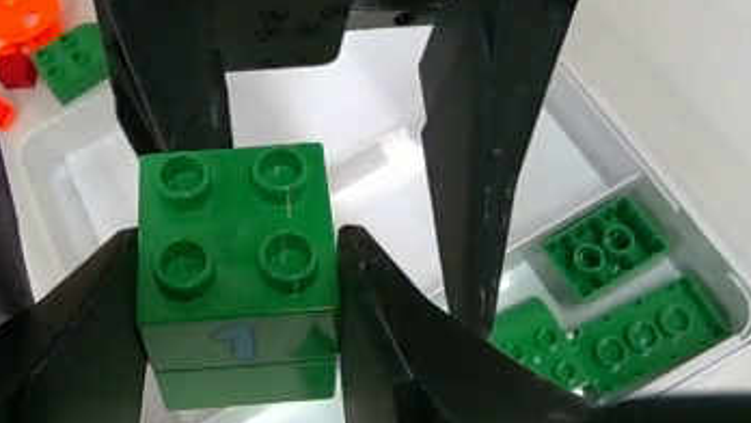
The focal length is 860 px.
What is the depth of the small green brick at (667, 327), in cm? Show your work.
Real span: about 6.4 cm
Edge pixels: (585, 369), (715, 304)
Apparent span = sqrt((715 - 585)^2 + (369 - 304)^2) = 145 px
Distance = focal length * real span / apparent span = 860 * 6.4 / 145 = 38.0 cm
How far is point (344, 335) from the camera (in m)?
0.126
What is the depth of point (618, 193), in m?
0.394
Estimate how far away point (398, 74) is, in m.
0.473
